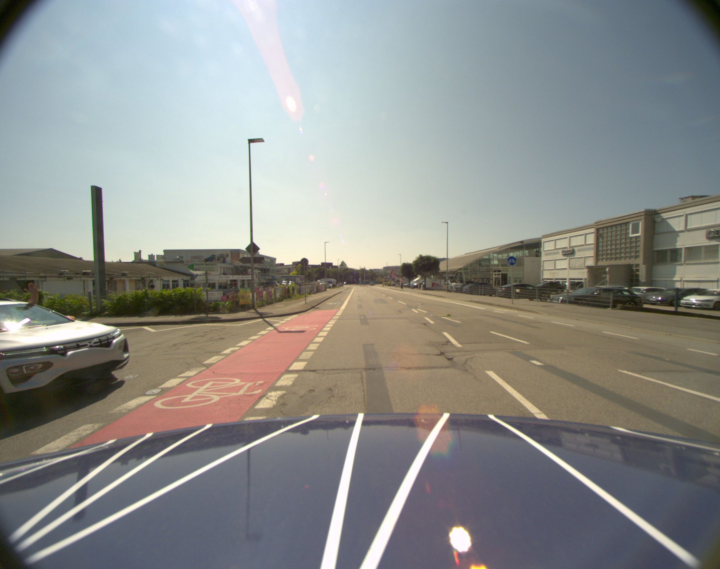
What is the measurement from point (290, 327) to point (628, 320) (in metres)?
13.4

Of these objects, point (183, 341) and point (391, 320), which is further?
point (391, 320)

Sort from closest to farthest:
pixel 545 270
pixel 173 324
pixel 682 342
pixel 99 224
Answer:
pixel 682 342 → pixel 173 324 → pixel 99 224 → pixel 545 270

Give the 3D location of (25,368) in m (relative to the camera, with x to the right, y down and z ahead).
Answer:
(-4.06, 0.97, 3.05)

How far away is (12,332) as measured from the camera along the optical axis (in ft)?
13.5

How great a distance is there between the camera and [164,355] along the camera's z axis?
620 cm

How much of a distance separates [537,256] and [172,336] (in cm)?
5798

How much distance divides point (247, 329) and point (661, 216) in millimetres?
38266

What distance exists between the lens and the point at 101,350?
381cm

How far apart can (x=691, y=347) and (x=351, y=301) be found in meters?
17.9

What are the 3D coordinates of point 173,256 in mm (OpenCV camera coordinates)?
(-48765, -7923, 65639)

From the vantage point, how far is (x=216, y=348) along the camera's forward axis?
264 inches

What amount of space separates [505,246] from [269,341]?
173 feet

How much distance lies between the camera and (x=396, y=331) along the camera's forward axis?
8349 mm

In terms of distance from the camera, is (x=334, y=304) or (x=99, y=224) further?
(x=334, y=304)

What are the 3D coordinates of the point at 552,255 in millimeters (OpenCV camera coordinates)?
(29484, -4883, 39047)

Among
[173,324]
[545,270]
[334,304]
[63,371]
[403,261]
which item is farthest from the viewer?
[403,261]

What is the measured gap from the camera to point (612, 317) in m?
10.8

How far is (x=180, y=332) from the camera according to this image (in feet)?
29.5

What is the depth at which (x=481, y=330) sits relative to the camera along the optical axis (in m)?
8.40

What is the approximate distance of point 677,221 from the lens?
2380 centimetres

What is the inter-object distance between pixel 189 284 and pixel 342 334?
174ft

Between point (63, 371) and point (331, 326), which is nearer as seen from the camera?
point (63, 371)
